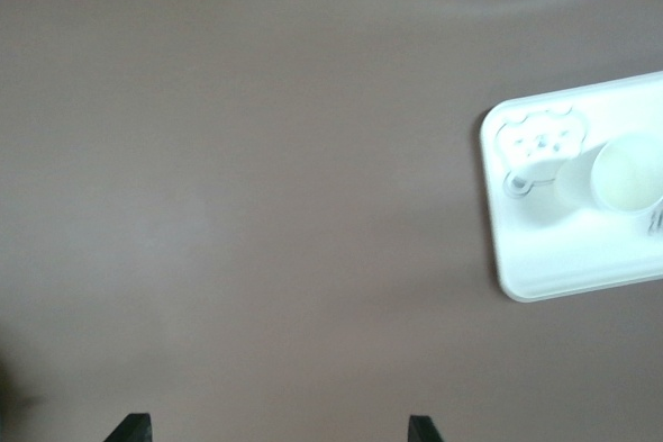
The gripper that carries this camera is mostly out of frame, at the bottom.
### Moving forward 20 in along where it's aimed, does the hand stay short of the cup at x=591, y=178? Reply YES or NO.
NO.

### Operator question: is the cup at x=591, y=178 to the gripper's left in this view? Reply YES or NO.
NO.

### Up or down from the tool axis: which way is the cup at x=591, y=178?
Up.

